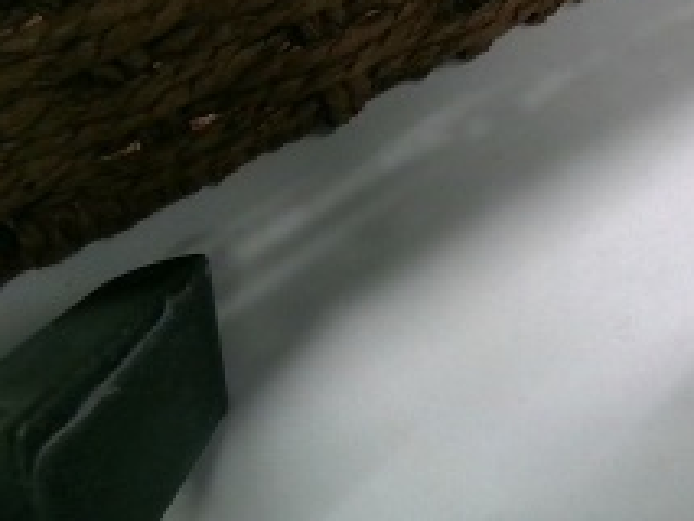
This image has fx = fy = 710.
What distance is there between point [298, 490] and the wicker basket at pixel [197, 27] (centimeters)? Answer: ~6.0 cm.
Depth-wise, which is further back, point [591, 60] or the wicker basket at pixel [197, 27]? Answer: Point [591, 60].
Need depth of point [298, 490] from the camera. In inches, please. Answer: ~3.7 in.
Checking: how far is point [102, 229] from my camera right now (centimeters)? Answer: ~11.3 cm.
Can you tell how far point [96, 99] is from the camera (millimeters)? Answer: ~93 mm.
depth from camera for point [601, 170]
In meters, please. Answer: ~0.108 m.
